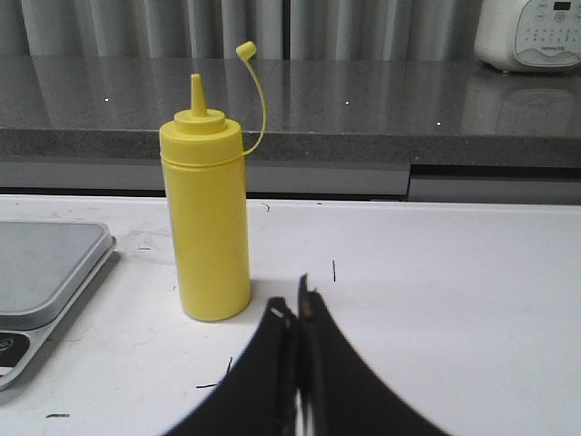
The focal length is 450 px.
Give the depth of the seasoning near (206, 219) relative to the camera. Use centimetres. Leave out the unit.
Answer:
34.4
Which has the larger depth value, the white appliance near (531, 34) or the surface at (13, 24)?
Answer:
surface at (13, 24)
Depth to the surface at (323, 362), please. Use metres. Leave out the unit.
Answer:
0.080
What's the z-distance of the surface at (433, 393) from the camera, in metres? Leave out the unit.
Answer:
0.324
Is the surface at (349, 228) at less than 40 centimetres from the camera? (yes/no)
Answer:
No.
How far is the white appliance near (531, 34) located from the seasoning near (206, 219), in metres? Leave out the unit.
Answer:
0.811
